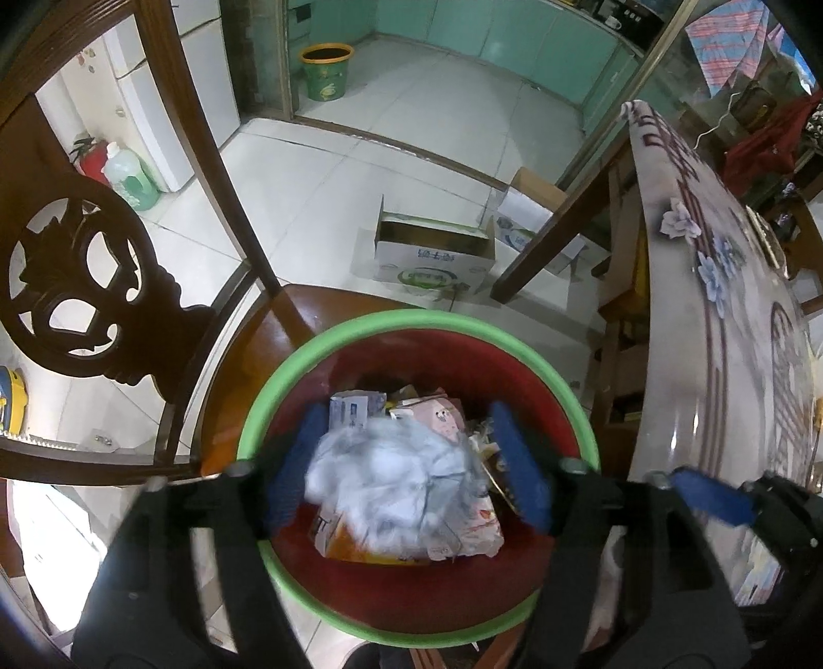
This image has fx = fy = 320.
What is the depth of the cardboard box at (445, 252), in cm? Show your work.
Physical size ≈ 32.2 cm
Endpoints: (374, 239), (494, 262)
Size in the image = √((494 − 374)² + (262 − 239)²) = 122 px
Depth = focal length × physical size / size in the image = 320 × 32.2 / 122 = 84.5 cm
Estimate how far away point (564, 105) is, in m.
1.682
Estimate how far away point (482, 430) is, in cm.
27.5
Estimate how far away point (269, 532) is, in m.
0.065
